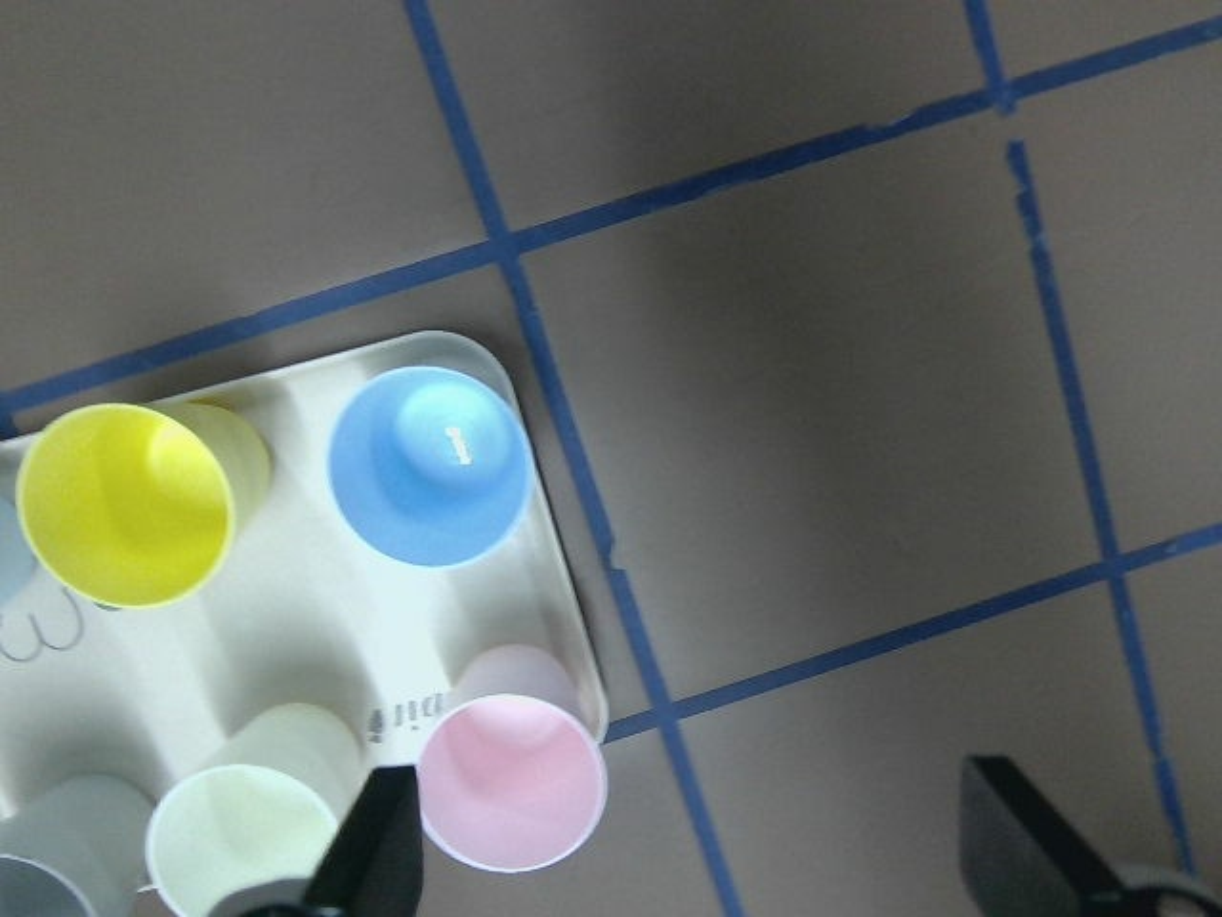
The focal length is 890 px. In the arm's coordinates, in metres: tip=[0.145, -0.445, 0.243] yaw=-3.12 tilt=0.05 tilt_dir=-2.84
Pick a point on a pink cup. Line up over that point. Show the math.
Pink cup: pixel (510, 768)
Spot straight below the gripper: (623, 534)
Error right in the image ≈ -0.052 m
Error up in the image ≈ -0.098 m
Image right, in the arm's axes = (cos(yaw), sin(yaw)) = (cos(-3.12), sin(-3.12)) = (-1.000, -0.022)
Image up, in the arm's axes = (-sin(yaw), cos(yaw)) = (0.022, -1.000)
Move = error right * image right + error up * image up = -0.052 * (-1.000, -0.022) + (-0.098) * (0.022, -1.000) = (0.050, 0.099) m
Goal = tip + move = (0.145, -0.445) + (0.050, 0.099) = (0.195, -0.346) m
Length of the move = sqrt(0.050^2 + 0.099^2) = 0.111 m
Already lined up (within 0.02 m)? 0.111 >= 0.02, so no
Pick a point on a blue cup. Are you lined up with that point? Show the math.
Blue cup: pixel (430, 449)
Spot straight below the gripper: (623, 534)
Error right in the image ≈ -0.084 m
Error up in the image ≈ 0.042 m
Image right, in the arm's axes = (cos(yaw), sin(yaw)) = (cos(-3.12), sin(-3.12)) = (-1.000, -0.022)
Image up, in the arm's axes = (-sin(yaw), cos(yaw)) = (0.022, -1.000)
Move = error right * image right + error up * image up = -0.084 * (-1.000, -0.022) + 0.042 * (0.022, -1.000) = (0.085, -0.040) m
Goal = tip + move = (0.145, -0.445) + (0.085, -0.040) = (0.230, -0.485) m
Length of the move = sqrt(0.085^2 + (-0.040)^2) = 0.094 m
Lined up (within 0.02 m)? 0.094 >= 0.02, so no
